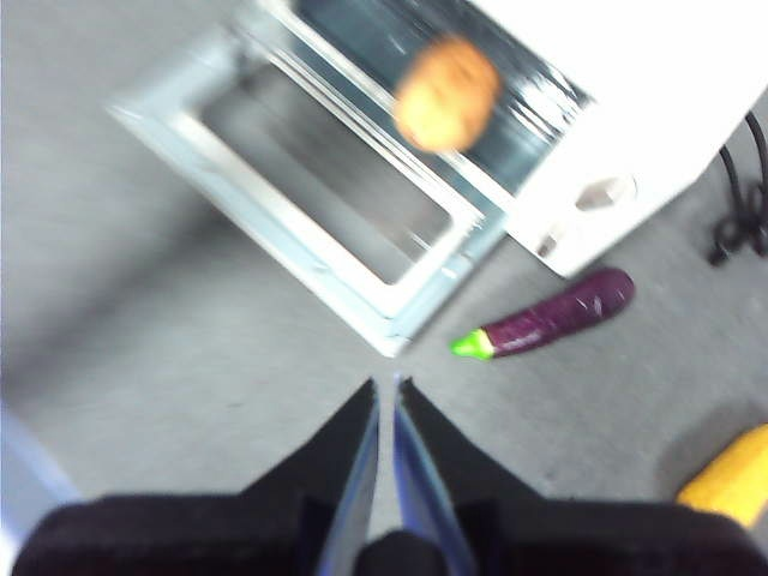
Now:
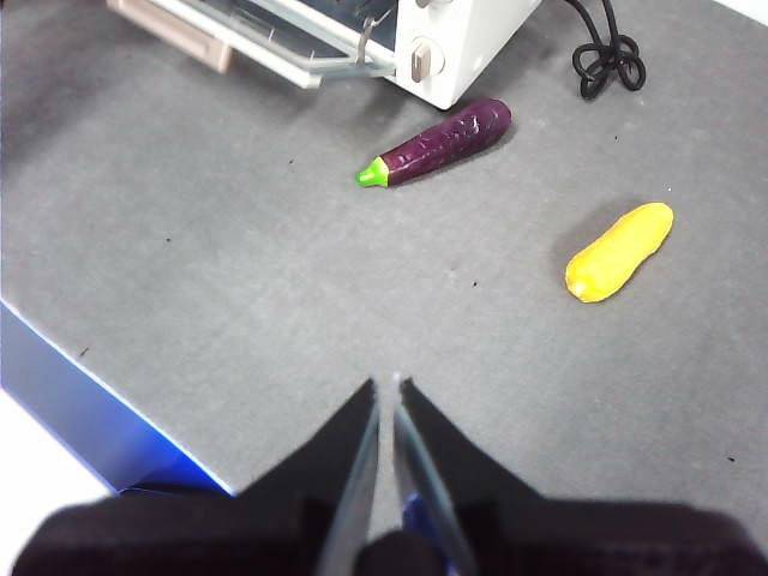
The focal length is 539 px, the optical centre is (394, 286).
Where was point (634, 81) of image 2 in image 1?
[765, 244]
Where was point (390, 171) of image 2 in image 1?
[492, 347]
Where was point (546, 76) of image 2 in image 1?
[672, 227]
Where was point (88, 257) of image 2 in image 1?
[144, 421]
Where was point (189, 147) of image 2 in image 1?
[265, 280]
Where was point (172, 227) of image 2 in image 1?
[240, 389]
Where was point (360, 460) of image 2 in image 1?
on the gripper
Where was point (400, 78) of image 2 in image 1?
[516, 234]
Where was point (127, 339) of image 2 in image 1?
hidden
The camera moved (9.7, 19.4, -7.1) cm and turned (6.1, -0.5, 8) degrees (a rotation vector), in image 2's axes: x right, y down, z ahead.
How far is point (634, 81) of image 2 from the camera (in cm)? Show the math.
In image 1: (765, 244)
Lens distortion: small
Corrected for the turn = (765, 244) rotated by (-6.1, 0.5, -8) degrees = (764, 250)
Parallax in y = 250 - 81 = 169 px
Pixels from centre = 250 - 286 = -36 px
Depth = (focal length × move down - pixels from centre × move ahead) / parallax = (539 × 19.4 - (-36) × (-7.1)) / 169 = (10456.6 - 255.6) / 169 = 10201 / 169 = 60.4 cm
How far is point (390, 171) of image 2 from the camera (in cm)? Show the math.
In image 1: (492, 347)
Lens distortion: small
Corrected for the turn = (492, 347) rotated by (-6.1, 0.5, -8) degrees = (510, 391)
Parallax in y = 391 - 171 = 220 px
Pixels from centre = 391 - 286 = 105 px
Depth = (focal length × move down - pixels from centre × move ahead) / parallax = (539 × 19.4 - 105 × (-7.1)) / 220 = (10456.6 - (-745.5)) / 220 = 11202.1 / 220 = 50.9 cm
